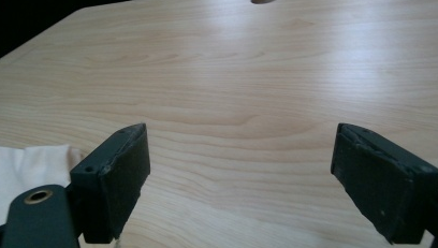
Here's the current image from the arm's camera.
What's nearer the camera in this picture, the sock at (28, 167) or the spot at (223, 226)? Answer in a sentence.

The spot at (223, 226) is nearer the lens.

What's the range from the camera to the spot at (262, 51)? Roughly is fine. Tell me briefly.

About 264 mm.

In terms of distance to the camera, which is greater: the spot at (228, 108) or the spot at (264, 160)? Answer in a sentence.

The spot at (228, 108), it's more distant.

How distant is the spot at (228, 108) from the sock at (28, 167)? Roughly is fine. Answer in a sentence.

That's roughly 196 mm.

